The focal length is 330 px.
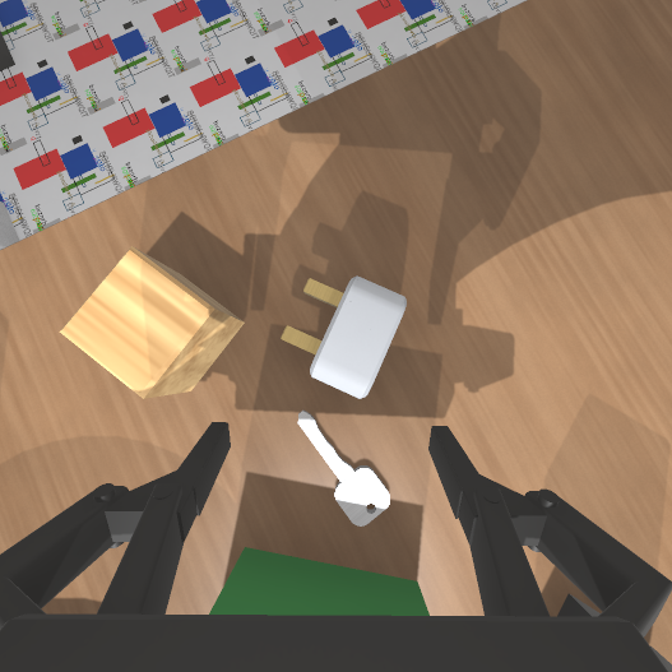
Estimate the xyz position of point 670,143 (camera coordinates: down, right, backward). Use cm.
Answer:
(-9.4, 16.2, -15.5)

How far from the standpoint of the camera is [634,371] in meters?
0.14

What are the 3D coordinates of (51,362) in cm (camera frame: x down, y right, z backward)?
(1.2, -12.8, -14.9)

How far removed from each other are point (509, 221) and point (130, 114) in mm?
1441

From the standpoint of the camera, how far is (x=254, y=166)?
6.17 inches

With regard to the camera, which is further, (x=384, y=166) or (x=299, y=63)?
(x=299, y=63)

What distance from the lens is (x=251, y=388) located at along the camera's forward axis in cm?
14.7

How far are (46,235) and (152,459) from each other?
0.12 m

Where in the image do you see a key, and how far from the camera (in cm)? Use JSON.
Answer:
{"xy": [352, 481], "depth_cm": 13.9}

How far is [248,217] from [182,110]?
4.273 feet

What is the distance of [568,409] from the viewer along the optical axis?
14.4 cm

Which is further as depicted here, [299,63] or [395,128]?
[299,63]

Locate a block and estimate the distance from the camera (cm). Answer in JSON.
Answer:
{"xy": [152, 327], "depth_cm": 11.1}

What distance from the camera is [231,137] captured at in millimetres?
1107

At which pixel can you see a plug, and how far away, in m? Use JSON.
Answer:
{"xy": [351, 334], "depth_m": 0.126}

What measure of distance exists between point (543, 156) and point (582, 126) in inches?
0.99

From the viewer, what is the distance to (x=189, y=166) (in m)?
0.16

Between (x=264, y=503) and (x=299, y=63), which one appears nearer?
(x=264, y=503)

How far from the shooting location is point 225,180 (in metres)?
0.16

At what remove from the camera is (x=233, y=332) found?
0.14 metres
